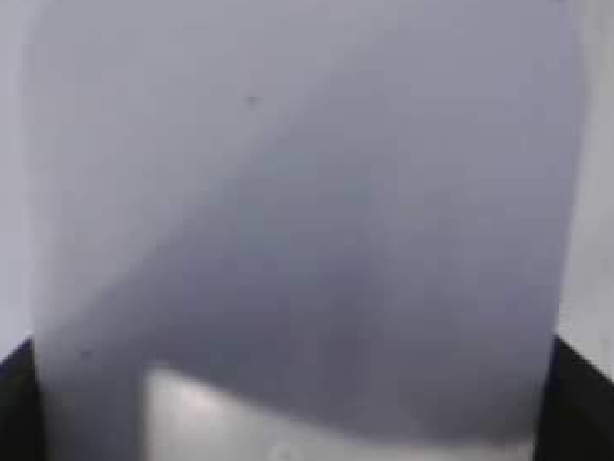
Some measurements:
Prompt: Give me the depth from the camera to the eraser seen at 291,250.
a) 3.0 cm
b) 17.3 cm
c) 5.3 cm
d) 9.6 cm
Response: d

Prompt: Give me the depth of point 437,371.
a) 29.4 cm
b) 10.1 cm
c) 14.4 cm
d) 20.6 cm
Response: b

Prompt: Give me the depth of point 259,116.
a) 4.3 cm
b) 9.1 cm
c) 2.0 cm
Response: b

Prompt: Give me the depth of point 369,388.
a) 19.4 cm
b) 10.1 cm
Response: b

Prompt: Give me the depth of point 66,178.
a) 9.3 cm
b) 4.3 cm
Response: a

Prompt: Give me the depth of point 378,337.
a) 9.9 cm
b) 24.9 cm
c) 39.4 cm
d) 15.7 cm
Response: a

